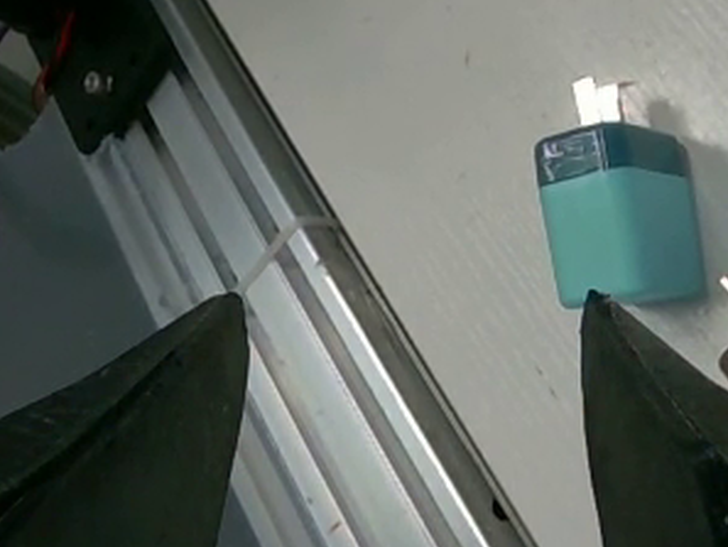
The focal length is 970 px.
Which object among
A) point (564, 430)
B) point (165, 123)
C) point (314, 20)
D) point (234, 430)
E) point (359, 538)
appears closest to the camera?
point (234, 430)

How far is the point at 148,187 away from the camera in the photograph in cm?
42.7

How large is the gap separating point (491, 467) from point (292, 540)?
0.305 ft

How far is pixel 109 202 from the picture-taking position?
44.5cm

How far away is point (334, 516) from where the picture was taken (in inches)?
13.68

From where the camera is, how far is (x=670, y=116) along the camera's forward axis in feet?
0.87

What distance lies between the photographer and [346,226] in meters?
0.35

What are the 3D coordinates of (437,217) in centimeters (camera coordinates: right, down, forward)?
(2.5, -1.9, 32.1)

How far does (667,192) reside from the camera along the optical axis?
24.4 cm

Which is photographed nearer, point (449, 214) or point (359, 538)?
point (449, 214)

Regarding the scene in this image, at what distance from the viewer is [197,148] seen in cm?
40.4

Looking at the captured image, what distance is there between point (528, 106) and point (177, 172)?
17.6 cm

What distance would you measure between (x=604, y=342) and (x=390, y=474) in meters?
0.22

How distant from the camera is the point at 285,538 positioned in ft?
1.19

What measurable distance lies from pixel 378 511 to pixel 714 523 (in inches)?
10.67

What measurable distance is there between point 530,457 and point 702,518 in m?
0.23

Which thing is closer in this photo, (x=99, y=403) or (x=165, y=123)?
(x=99, y=403)

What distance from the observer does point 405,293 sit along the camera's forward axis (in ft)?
1.08

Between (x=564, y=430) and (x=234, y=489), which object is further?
(x=234, y=489)

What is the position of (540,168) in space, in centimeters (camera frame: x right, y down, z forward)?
(4.6, -2.7, 24.6)

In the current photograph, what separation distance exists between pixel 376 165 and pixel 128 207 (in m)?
0.14

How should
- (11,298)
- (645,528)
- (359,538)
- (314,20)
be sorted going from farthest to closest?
(11,298) → (314,20) → (359,538) → (645,528)

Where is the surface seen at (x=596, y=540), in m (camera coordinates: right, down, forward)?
(0.067, 0.077, 0.279)
